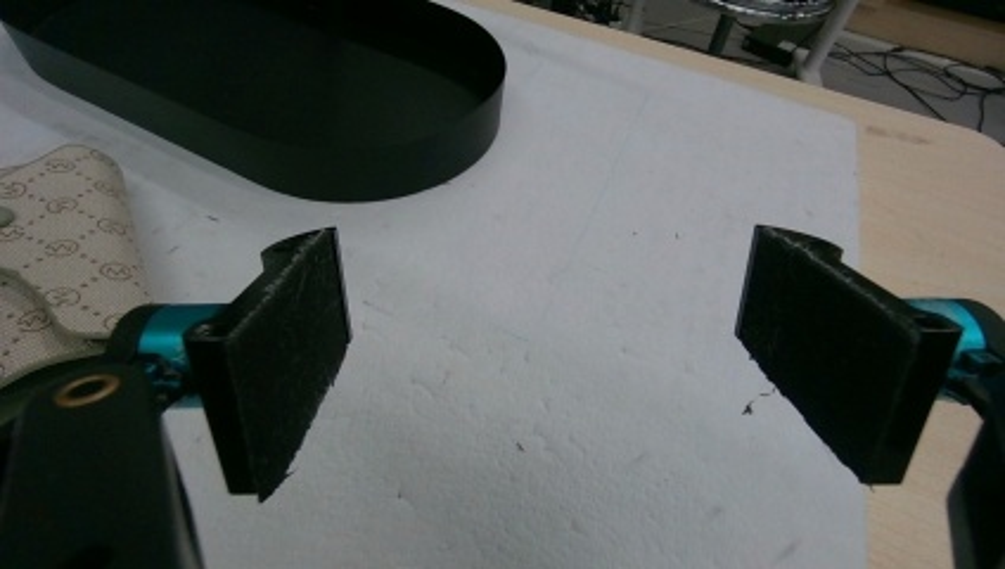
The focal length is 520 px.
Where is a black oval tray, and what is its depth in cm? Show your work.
Pixel: (333, 96)
Opposite edges: (88, 100), (501, 100)
Apparent size = 501 − 88 = 413 px
Real size ≈ 21.1 cm
Depth = focal length × real size ÷ apparent size = 520 × 21.1 ÷ 413 = 26.6 cm
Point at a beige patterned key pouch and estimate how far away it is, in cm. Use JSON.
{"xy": [72, 266], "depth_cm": 16.3}
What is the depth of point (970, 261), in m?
0.24
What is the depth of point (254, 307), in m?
0.07
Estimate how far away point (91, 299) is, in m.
0.16
